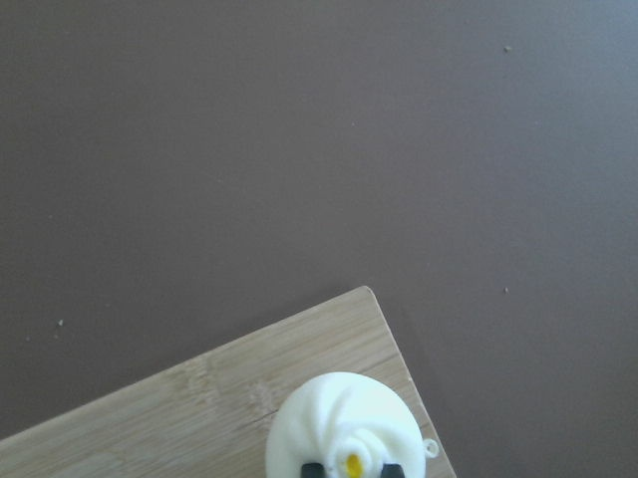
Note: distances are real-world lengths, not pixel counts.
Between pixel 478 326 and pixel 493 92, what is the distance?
0.440ft

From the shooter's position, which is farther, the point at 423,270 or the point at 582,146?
the point at 582,146

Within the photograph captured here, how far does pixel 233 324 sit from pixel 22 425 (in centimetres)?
9.9

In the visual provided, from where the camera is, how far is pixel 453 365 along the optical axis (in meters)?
0.22

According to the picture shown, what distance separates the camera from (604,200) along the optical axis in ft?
0.83

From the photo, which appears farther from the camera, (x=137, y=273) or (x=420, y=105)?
(x=420, y=105)

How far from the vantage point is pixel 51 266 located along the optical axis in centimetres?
21.8

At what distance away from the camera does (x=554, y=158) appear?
258mm

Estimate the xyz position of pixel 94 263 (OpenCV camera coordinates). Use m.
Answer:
(-0.107, 0.010, 0.221)

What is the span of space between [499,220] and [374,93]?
9.8cm

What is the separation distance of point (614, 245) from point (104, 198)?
0.872 ft

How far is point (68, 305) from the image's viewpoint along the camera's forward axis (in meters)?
0.21

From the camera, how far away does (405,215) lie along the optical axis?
241 millimetres

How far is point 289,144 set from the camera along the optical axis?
0.25 m

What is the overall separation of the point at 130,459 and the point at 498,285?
0.611ft

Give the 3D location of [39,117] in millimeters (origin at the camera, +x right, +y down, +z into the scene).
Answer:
(-143, -64, 237)

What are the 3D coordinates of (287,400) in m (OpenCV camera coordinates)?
(-0.012, 0.058, 0.169)

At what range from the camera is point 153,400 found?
191 millimetres

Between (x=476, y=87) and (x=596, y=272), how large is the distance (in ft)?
0.40

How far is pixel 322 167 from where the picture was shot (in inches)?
9.60

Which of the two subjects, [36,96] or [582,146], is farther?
[582,146]
